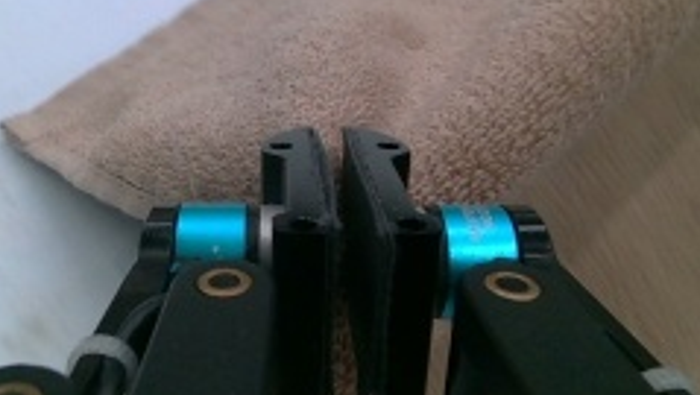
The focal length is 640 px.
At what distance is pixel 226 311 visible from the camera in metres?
0.066

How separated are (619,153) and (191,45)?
0.481 feet

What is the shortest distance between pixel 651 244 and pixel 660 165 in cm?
3.2

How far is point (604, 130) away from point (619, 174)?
18 mm

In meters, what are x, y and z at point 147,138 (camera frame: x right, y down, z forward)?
(-0.055, -0.016, 0.166)

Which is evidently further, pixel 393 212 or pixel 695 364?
pixel 695 364

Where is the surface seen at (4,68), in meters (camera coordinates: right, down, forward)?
(-0.119, -0.044, 0.203)

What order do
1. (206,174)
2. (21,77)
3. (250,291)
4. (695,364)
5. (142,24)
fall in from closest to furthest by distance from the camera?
(250,291), (206,174), (695,364), (21,77), (142,24)

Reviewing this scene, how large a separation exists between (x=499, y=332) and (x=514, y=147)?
66 millimetres

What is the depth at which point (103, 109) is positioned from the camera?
0.192m

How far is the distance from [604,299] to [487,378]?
0.132 m

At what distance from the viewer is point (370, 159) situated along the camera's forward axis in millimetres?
97

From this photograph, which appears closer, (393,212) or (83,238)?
(393,212)

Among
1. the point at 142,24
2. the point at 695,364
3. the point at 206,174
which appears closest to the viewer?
the point at 206,174

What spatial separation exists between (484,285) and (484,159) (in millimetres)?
53

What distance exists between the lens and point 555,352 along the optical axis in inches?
2.55

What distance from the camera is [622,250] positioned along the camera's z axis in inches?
7.80

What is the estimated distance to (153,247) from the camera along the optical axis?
8.3 centimetres

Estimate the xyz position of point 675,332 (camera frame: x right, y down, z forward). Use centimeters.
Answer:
(8.6, 3.6, 18.6)

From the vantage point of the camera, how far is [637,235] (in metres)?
0.202

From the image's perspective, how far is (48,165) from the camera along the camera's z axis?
0.178 meters

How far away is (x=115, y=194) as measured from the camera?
163mm

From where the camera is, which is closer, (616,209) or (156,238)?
(156,238)
